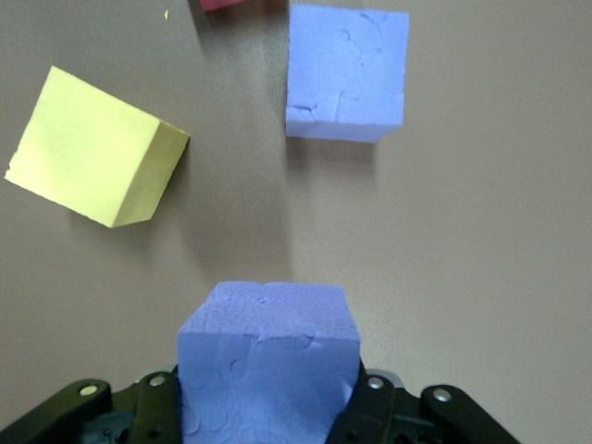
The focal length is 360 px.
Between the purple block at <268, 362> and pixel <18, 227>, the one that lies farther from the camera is pixel <18, 227>.
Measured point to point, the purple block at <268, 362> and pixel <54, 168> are 15.5 centimetres apart.
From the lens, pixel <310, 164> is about 24.8 centimetres away.
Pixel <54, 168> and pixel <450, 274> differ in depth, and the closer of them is pixel <54, 168>.
